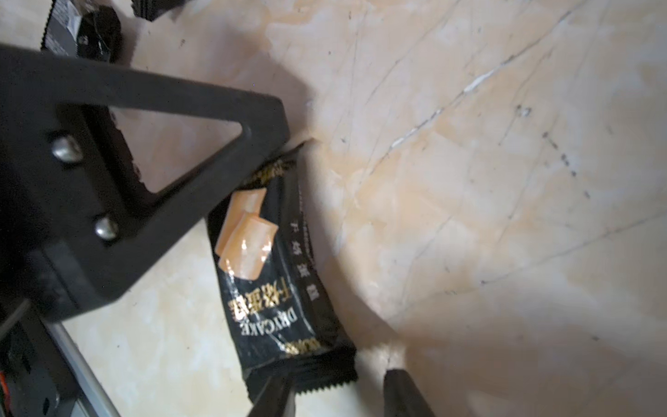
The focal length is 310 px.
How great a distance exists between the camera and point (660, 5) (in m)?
0.083

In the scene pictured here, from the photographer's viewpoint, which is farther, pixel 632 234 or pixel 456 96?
pixel 456 96

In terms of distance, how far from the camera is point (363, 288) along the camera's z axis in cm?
11.2

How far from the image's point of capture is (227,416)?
136 mm

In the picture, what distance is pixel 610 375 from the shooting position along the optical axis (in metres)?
0.080

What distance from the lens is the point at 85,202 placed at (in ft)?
0.267

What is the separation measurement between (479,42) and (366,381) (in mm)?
114

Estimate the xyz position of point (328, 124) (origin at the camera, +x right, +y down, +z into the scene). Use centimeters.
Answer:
(-0.2, -3.1, 12.4)

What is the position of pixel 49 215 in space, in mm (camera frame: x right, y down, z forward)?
(-70, 2, 76)

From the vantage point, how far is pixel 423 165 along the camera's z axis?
106 millimetres

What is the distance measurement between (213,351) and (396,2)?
157mm

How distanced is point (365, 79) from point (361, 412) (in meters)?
0.114

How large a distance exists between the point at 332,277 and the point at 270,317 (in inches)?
1.04

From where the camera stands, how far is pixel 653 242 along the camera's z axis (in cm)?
7.9

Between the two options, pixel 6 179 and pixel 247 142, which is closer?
pixel 6 179

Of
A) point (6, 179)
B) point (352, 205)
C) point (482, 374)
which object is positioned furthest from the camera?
point (352, 205)

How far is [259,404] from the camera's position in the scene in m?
0.076

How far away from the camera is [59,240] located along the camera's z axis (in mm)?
78

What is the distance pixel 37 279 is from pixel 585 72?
15.8 cm

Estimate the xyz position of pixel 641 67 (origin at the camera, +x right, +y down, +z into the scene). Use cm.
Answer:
(8.2, -3.5, 8.3)

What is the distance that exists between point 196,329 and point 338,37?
139mm

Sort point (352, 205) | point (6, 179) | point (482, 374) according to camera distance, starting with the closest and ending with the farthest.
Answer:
1. point (6, 179)
2. point (482, 374)
3. point (352, 205)
